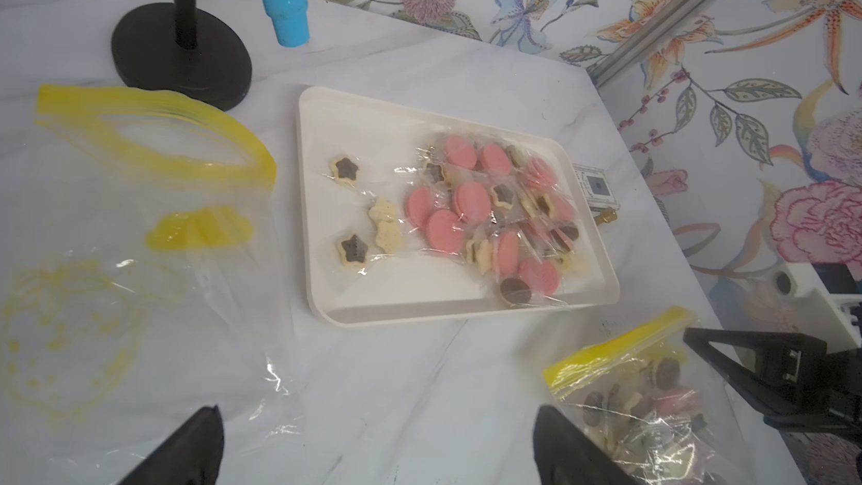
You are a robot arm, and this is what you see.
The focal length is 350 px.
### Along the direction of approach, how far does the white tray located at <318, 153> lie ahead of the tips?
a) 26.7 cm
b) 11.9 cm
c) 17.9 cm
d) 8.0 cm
a

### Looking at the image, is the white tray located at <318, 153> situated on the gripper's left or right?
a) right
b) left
b

